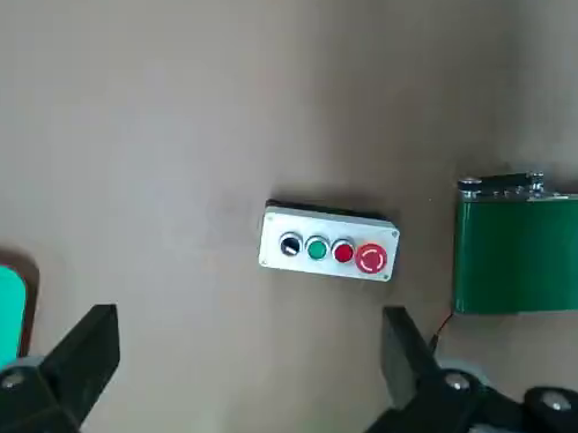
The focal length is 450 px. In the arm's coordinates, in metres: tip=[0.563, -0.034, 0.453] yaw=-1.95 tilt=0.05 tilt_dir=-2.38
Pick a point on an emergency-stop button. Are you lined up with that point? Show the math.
Emergency-stop button: at (371, 259)
Going straight down, the gripper lands at: (260, 155)
Gap right in the picture ~ 0.134 m
Gap up in the picture ~ -0.118 m
Picture right, in the arm's axes = (cos(yaw), sin(yaw)) = (cos(-1.95), sin(-1.95)) = (-0.370, -0.929)
Picture up, in the arm's axes = (-sin(yaw), cos(yaw)) = (0.929, -0.370)
Move = gap right * picture right + gap up * picture up = 0.134 * (-0.370, -0.929) + (-0.118) * (0.929, -0.370) = (-0.159, -0.081) m
New position = tip + move = (0.563, -0.034) + (-0.159, -0.081) = (0.404, -0.115) m
Distance to move = sqrt((-0.159)**2 + (-0.081)**2) = 0.178 m
Lined up (within 0.02 m)? 0.178 >= 0.02, so no
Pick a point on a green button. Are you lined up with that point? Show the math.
Green button: at (317, 247)
Going straight down, the gripper lands at: (260, 155)
Gap right in the picture ~ 0.069 m
Gap up in the picture ~ -0.106 m
Picture right, in the arm's axes = (cos(yaw), sin(yaw)) = (cos(-1.95), sin(-1.95)) = (-0.370, -0.929)
Picture up, in the arm's axes = (-sin(yaw), cos(yaw)) = (0.929, -0.370)
Move = gap right * picture right + gap up * picture up = 0.069 * (-0.370, -0.929) + (-0.106) * (0.929, -0.370) = (-0.124, -0.025) m
New position = tip + move = (0.563, -0.034) + (-0.124, -0.025) = (0.439, -0.059) m
Distance to move = sqrt((-0.124)**2 + (-0.025)**2) = 0.126 m
Lined up (within 0.02 m)? 0.126 >= 0.02, so no
